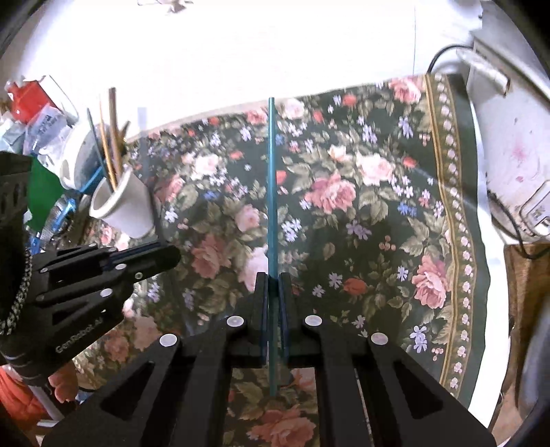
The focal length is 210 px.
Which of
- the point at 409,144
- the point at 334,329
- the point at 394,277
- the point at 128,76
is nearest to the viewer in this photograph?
the point at 334,329

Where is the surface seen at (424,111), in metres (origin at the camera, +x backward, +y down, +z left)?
(-0.180, -0.143, -0.192)

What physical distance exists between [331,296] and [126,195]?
0.282 m

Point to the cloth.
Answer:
(361, 213)

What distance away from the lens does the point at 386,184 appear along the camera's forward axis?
0.236 m

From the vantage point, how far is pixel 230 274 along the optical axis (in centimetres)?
23.6

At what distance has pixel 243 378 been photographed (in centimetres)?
17.8

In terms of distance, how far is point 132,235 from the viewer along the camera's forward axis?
29.4 centimetres

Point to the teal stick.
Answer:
[272,193]

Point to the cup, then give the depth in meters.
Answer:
(122, 206), 0.242 meters

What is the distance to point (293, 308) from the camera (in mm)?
87

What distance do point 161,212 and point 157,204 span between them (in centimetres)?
2.4

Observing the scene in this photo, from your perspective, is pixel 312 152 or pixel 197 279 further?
pixel 312 152

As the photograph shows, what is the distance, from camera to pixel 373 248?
0.658ft

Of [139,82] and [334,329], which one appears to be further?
[139,82]

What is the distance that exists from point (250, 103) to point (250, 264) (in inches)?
11.21

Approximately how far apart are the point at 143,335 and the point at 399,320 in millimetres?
311

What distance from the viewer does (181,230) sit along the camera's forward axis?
28.5 cm

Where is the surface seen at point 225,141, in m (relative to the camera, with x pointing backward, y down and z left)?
(-0.350, -0.152, 0.076)

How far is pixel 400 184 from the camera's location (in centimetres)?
23.1
